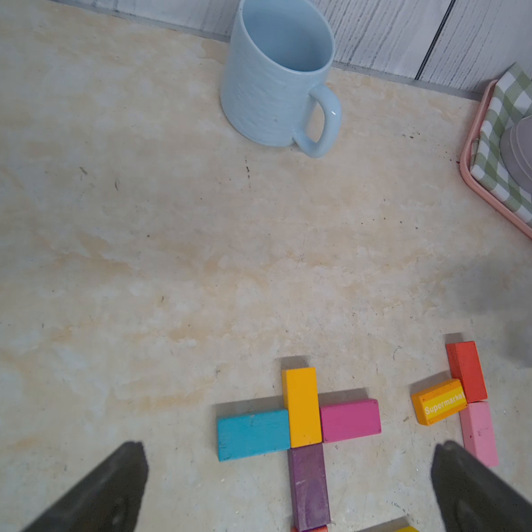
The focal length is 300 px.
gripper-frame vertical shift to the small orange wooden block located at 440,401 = 0.15 m down
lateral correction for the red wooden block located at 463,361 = Right
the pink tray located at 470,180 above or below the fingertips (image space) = Above
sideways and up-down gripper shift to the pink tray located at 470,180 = 0.26 m to the right, 0.02 m up
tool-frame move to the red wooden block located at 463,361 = 0.20 m to the right, 0.13 m down, 0.19 m forward
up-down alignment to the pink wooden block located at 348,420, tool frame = 0.14 m down
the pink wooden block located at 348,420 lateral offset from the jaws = 0.06 m to the right
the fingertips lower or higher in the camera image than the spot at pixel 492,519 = Higher
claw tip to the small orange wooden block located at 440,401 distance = 0.27 m
